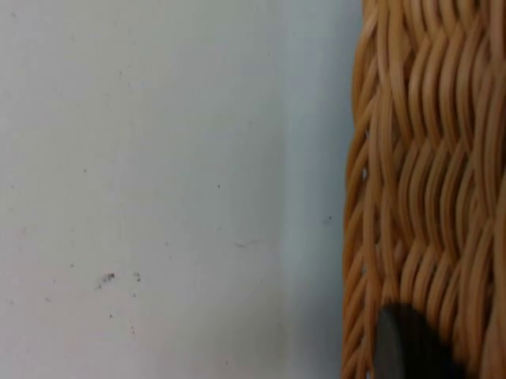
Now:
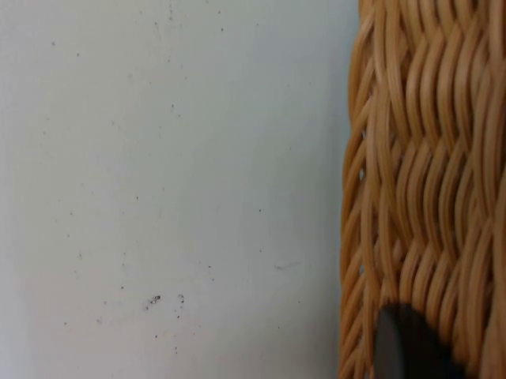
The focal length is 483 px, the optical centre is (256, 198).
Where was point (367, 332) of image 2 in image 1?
moved
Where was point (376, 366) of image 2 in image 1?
on the gripper
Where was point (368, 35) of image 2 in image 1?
moved
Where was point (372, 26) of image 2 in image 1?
moved
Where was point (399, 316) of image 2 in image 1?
on the gripper
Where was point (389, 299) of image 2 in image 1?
moved
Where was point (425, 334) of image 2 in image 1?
on the gripper
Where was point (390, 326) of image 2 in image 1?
on the gripper
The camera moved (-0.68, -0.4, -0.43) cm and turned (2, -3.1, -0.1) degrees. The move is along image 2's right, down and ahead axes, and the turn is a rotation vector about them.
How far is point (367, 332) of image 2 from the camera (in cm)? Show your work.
Match in image 1: it moved, so can't triangulate
Depth by eye: about 13.7 cm
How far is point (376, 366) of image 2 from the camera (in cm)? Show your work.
Match in image 1: it moves with the camera, so can't triangulate
Depth by eye: about 11.5 cm
